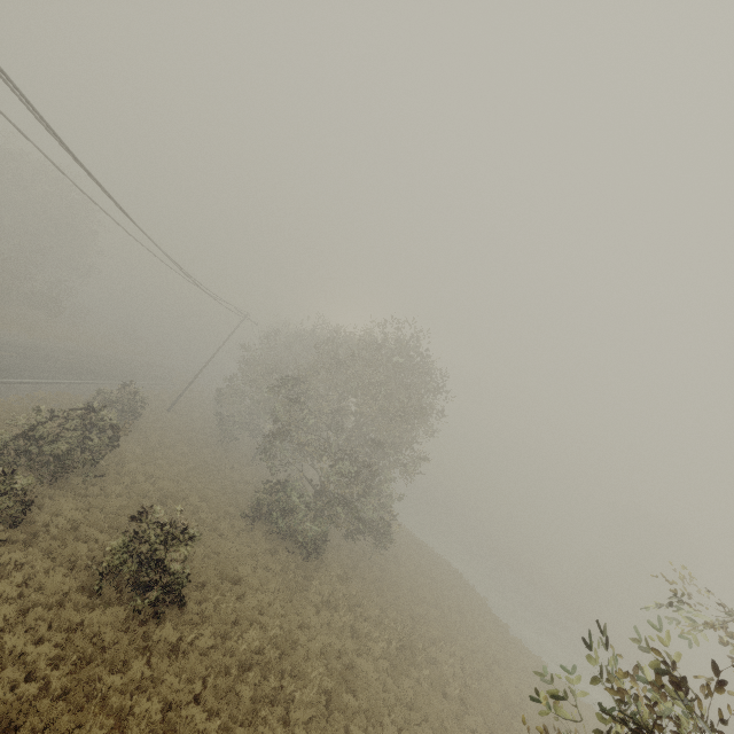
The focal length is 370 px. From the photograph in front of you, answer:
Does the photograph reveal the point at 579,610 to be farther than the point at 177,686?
Yes

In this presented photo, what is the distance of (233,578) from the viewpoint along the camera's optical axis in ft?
51.1

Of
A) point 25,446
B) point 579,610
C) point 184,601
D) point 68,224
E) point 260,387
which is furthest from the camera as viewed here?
point 579,610

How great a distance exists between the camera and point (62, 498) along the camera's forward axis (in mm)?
14117

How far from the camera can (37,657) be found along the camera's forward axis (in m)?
8.34

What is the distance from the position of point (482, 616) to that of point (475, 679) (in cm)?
996

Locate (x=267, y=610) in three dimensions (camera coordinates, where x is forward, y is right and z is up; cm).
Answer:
(1460, -395, -970)

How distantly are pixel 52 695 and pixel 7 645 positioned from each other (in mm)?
1651

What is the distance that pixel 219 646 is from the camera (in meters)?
11.7

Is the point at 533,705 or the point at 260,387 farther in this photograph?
the point at 260,387

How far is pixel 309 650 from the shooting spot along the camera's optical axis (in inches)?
526

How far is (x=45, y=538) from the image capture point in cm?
1203

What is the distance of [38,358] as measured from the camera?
28656mm

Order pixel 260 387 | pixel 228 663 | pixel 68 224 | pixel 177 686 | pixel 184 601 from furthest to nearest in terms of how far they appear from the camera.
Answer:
pixel 68 224 → pixel 260 387 → pixel 184 601 → pixel 228 663 → pixel 177 686

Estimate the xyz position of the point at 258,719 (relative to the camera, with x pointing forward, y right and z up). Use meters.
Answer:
(9.82, -2.90, -9.44)

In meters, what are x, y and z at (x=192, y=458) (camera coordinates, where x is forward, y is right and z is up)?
(26.09, -12.44, -6.48)

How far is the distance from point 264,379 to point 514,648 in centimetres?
2633

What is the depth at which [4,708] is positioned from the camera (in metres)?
6.91

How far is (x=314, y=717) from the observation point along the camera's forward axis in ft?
36.7

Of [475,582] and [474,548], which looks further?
[474,548]
